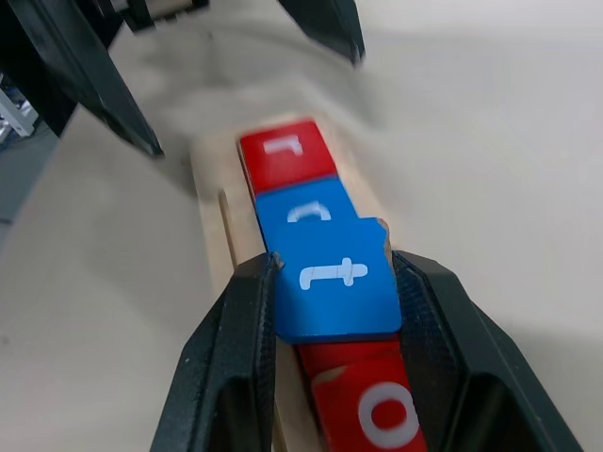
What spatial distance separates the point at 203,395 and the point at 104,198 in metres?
0.112

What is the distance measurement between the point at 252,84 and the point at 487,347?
15.9cm

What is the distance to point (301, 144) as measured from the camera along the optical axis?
0.458 feet

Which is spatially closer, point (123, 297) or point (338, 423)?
point (338, 423)

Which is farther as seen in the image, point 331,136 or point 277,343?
point 331,136

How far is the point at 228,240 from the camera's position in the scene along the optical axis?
127 millimetres

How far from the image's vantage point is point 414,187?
0.137m

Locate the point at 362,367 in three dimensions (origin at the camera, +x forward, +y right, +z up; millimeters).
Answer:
(89, 16, -34)

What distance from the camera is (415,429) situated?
0.274 feet

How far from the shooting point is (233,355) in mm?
61

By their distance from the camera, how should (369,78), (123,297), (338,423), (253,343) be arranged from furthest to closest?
(369,78)
(123,297)
(338,423)
(253,343)

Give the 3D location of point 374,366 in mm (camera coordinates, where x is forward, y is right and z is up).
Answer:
(89, 18, -34)

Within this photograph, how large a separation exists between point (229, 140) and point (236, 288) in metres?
0.093

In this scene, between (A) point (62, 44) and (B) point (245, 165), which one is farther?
(B) point (245, 165)

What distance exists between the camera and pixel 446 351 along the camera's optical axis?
0.207 ft

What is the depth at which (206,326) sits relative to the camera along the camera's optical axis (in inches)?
2.69

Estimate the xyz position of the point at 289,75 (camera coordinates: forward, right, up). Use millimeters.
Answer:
(185, -4, 75)

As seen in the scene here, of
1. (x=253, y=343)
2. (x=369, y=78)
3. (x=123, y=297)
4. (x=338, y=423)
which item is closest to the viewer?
(x=253, y=343)

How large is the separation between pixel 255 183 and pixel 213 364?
79 millimetres

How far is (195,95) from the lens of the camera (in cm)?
18.0

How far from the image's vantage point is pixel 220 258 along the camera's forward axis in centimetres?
12.3

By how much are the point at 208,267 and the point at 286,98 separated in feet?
0.306

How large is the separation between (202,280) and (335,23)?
9.7 cm
